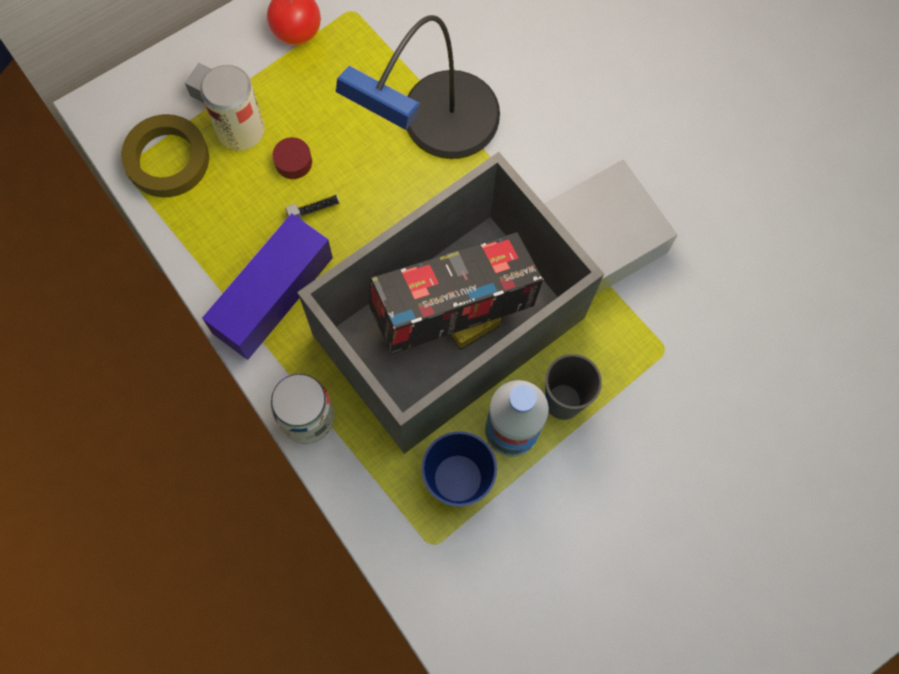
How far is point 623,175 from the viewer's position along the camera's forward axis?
142.9 cm

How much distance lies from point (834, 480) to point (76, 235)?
5.538 feet

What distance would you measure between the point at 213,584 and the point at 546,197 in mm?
1131

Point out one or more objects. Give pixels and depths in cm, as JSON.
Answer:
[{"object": "bolt", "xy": [312, 206], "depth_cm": 145.8}, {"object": "cup", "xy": [459, 469], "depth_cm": 137.1}]

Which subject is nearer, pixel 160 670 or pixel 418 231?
pixel 418 231

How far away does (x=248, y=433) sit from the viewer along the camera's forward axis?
7.374 feet

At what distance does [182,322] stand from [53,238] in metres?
0.352

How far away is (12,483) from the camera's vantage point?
2.209 metres

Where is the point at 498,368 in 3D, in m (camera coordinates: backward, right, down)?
(-1.321, 0.059, 0.038)

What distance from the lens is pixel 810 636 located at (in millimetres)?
1323

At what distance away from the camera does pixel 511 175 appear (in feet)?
4.296

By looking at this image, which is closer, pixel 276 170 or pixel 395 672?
pixel 276 170

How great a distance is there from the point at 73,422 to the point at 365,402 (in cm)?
110.0

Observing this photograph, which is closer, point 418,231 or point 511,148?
point 418,231

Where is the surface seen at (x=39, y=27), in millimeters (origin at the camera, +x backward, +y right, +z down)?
(-1495, -567, -428)

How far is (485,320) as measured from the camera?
4.375 feet

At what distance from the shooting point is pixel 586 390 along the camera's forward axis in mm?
1367

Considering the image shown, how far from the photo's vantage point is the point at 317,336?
4.534 ft
